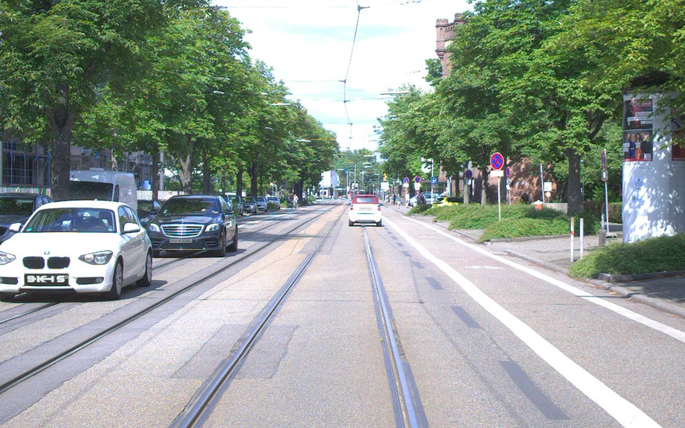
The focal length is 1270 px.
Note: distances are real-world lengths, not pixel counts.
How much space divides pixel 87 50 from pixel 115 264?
18.2 metres

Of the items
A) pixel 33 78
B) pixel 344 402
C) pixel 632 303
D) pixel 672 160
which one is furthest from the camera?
pixel 33 78

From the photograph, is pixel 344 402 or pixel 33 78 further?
pixel 33 78

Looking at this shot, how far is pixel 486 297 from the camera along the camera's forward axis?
63.4 feet

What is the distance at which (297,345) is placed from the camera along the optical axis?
12758mm

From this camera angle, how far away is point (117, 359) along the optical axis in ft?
37.7

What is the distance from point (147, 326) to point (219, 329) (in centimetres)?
92

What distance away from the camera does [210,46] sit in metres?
57.9

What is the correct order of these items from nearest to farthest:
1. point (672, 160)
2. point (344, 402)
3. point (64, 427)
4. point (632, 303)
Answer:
point (64, 427) → point (344, 402) → point (632, 303) → point (672, 160)

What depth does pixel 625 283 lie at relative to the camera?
878 inches

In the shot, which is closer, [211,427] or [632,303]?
[211,427]

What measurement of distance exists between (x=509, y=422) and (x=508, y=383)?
193 cm

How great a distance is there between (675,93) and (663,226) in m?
3.09

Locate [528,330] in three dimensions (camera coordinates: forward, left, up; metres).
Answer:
(14.53, -2.13, -1.32)

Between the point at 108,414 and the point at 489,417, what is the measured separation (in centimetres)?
260

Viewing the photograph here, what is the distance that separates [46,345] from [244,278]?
10.2 meters

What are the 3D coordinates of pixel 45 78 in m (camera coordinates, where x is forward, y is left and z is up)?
(33.34, 7.79, 3.53)

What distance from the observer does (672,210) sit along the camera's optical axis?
2963 centimetres

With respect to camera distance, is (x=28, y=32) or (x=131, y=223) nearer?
(x=131, y=223)

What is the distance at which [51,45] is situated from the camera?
33714 mm

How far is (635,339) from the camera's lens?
545 inches

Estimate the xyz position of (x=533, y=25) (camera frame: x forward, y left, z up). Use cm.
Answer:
(4348, -654, 639)

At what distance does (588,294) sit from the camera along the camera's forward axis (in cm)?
2038
